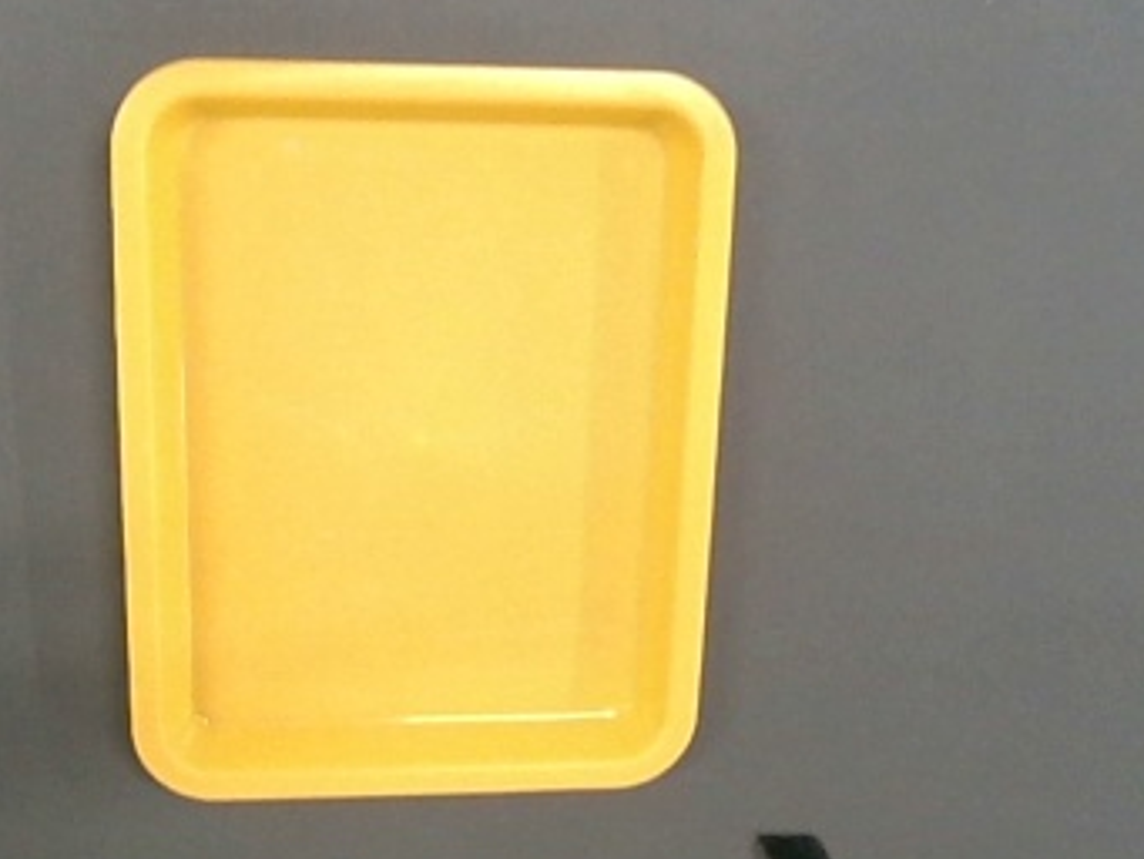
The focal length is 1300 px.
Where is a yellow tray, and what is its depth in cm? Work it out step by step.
Position in the image: (427, 293)
Endpoints: (422, 68), (422, 790)
Apparent size = 790 − 68 = 722 px
Physical size ≈ 33.4 cm
Depth = focal length × physical size / apparent size = 1300 × 33.4 / 722 = 60.1 cm
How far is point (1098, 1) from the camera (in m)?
0.589
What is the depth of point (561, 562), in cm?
62.7
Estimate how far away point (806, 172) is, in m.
0.595
